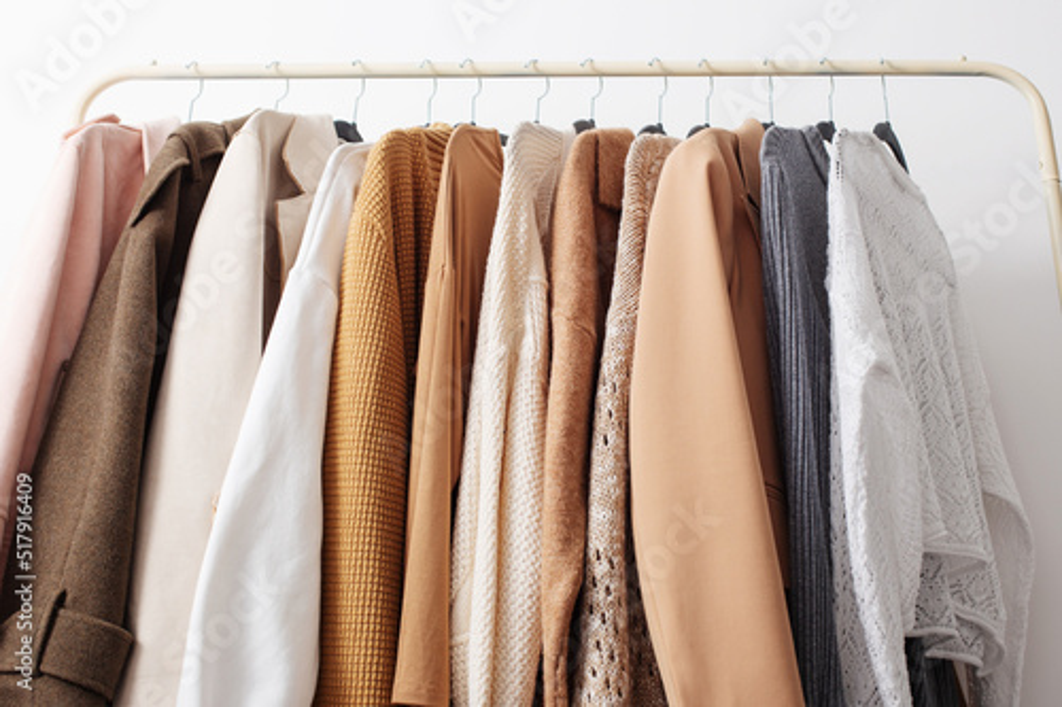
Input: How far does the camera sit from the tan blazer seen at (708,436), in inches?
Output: About 38.6 in from the camera.
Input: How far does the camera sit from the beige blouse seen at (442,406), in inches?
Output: About 41.2 in from the camera.
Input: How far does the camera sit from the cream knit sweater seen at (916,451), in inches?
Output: About 40.0 in from the camera.
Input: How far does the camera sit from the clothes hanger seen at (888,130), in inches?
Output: About 51.8 in from the camera.
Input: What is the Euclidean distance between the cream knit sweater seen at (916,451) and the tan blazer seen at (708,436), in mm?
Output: Roughly 199 mm.
